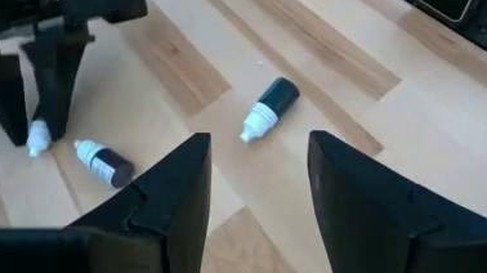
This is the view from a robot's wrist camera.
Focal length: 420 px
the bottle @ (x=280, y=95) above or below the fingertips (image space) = above
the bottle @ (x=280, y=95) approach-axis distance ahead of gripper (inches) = 6.0
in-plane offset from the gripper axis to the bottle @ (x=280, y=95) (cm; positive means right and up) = [2.5, -4.6]
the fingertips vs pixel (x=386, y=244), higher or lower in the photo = higher
